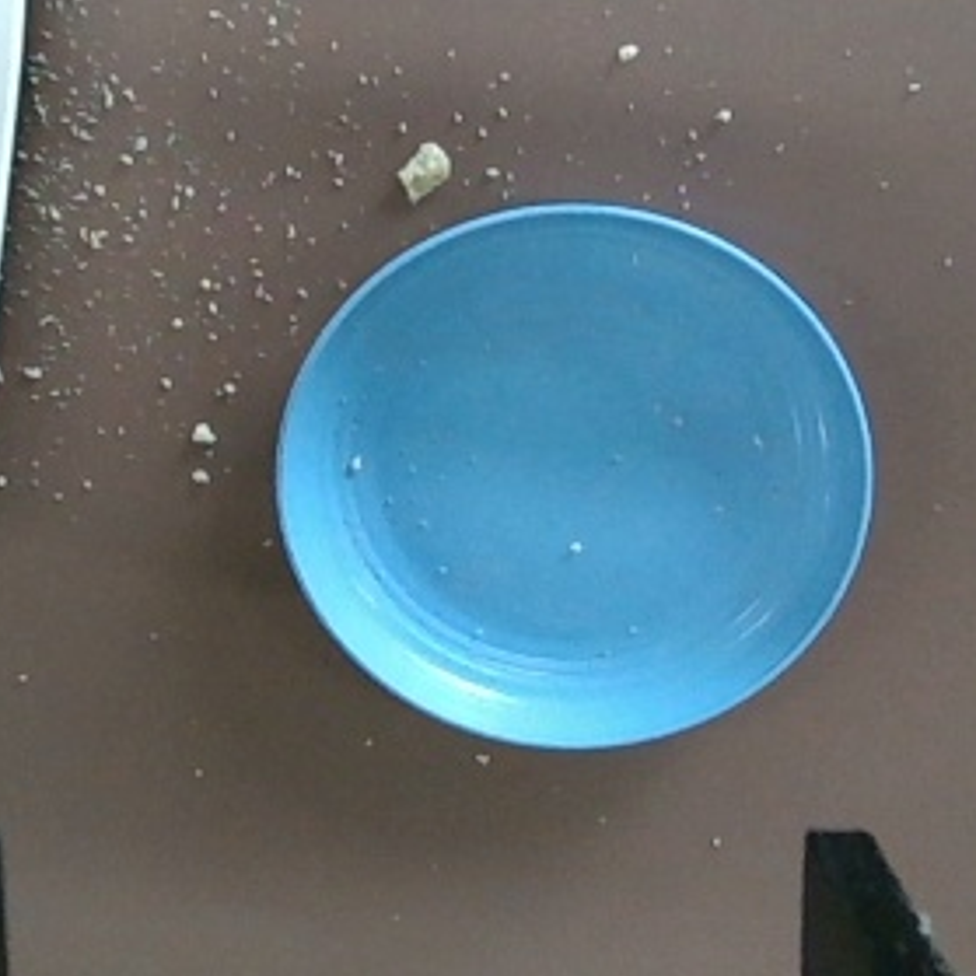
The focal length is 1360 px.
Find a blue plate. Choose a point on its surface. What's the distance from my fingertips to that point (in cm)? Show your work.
Where the fingertips would meet: pixel (409, 859), depth: about 16.4 cm
Blue plate: pixel (578, 439), depth: about 46.2 cm
Forward = object depth - fingertip depth = 46.2 - 16.4 = 29.8 cm
Right of the fingertips: about 3.9 cm
Down from the fingertips: about -3.1 cm
Straight-line distance = sqrt(forward^2 + right^2 + down^2) = sqrt(29.8^2 + 3.9^2 + (-3.1)^2) = 30.2 cm
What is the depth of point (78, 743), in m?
0.514
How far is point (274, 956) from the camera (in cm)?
54.5
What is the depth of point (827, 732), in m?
0.506
